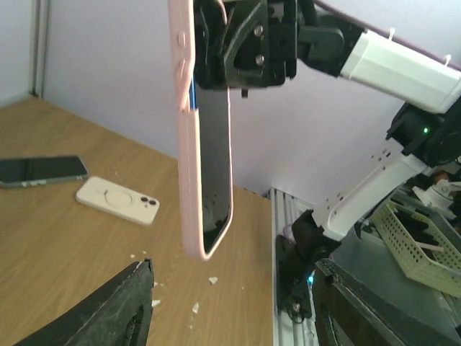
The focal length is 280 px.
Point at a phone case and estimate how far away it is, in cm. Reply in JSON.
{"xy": [99, 194], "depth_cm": 55.0}
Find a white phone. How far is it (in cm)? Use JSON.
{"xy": [204, 109], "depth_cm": 16.4}
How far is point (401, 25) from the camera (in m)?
0.618
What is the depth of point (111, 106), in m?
0.787
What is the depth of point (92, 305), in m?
0.065
